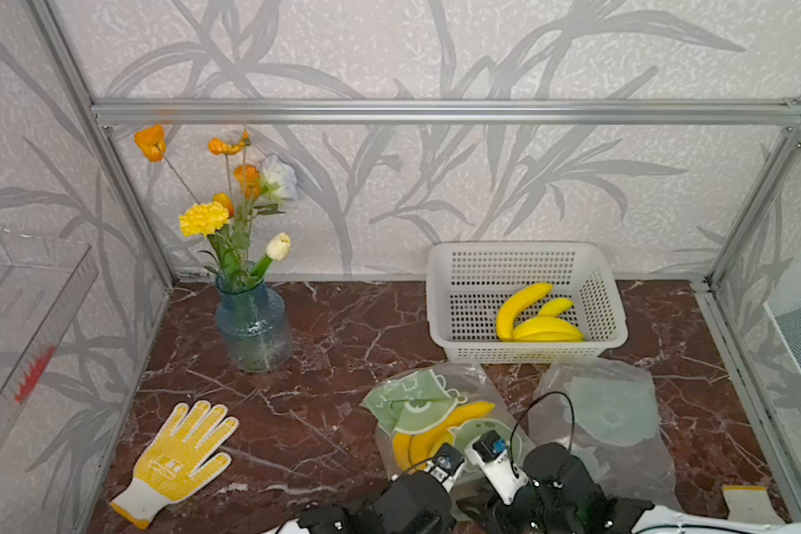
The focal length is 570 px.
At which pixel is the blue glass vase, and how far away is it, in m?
(255, 328), 1.003 m
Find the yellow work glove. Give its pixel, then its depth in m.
(183, 457), 0.959 m
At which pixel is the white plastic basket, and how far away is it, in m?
(471, 281), 1.200 m
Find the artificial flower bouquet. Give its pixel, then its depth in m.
(238, 255), 0.974 m
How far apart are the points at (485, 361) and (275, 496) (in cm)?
43.2
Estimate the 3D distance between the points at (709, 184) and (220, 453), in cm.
103.0
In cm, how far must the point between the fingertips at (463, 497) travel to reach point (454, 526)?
13.6
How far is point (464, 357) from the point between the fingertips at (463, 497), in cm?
26.7
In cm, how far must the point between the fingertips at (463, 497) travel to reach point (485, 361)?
28.6
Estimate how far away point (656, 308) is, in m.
1.189
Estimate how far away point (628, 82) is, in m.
0.955
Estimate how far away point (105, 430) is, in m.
1.047
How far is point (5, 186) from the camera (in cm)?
79.9
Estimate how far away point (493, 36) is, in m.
0.894
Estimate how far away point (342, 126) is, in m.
1.009
